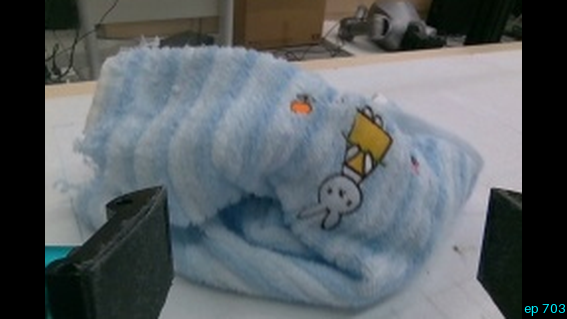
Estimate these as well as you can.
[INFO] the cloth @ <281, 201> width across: 9.9 cm
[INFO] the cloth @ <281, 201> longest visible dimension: 16.6 cm
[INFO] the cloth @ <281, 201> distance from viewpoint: 18.3 cm
